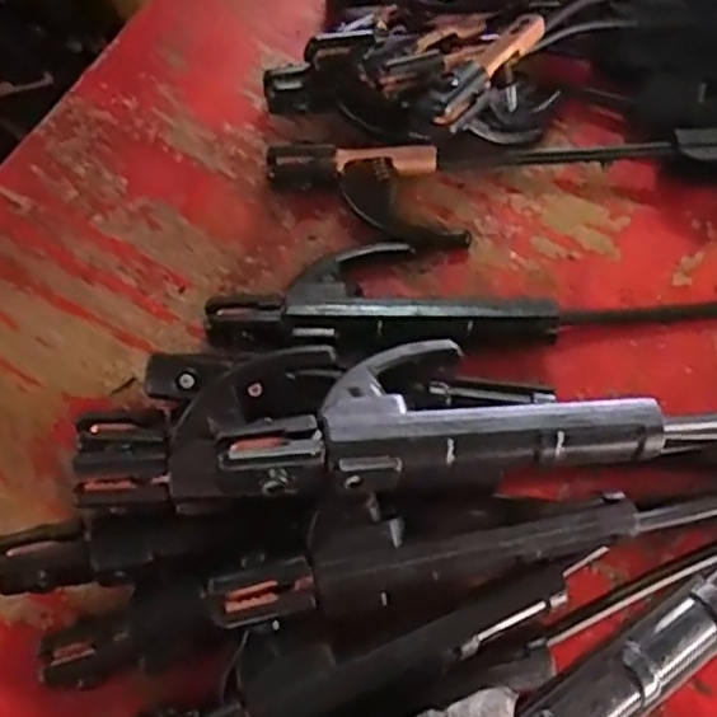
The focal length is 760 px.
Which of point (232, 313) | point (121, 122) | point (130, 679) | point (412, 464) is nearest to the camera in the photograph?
point (412, 464)

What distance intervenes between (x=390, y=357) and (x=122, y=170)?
0.746 feet

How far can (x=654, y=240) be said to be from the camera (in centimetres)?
48.3

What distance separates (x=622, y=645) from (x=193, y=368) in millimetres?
232

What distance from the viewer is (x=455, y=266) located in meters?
0.47

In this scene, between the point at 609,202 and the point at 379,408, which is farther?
the point at 609,202

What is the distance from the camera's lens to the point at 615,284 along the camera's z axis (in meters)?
0.47

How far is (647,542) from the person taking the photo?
16.33 inches

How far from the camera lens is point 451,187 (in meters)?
0.48

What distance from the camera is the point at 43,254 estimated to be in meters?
0.44

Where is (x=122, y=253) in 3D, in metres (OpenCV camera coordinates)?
(-0.140, -0.062, 0.451)

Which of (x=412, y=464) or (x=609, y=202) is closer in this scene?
(x=412, y=464)

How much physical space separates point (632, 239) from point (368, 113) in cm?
18.7

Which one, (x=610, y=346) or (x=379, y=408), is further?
(x=610, y=346)

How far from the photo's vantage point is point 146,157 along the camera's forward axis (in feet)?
1.55

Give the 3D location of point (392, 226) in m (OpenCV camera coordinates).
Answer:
(0.021, -0.081, 0.471)

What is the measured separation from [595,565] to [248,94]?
1.167ft

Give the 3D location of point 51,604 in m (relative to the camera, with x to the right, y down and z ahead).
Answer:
(-0.153, 0.123, 0.381)

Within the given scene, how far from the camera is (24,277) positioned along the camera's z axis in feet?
1.42

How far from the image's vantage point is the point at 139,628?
0.37m

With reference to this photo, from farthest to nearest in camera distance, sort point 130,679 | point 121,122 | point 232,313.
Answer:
point 121,122
point 232,313
point 130,679

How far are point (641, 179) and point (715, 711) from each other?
1.030 feet
